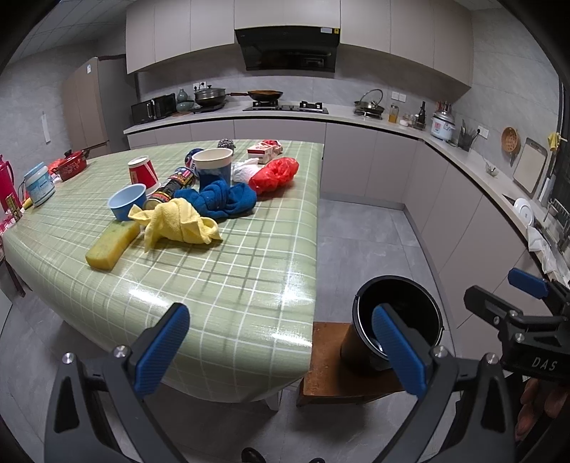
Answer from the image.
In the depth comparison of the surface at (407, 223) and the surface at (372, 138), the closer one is the surface at (372, 138).
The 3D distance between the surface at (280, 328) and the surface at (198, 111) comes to 86.8 in.
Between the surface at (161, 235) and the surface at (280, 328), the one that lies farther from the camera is the surface at (161, 235).
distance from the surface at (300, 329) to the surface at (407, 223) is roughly 78.9 in
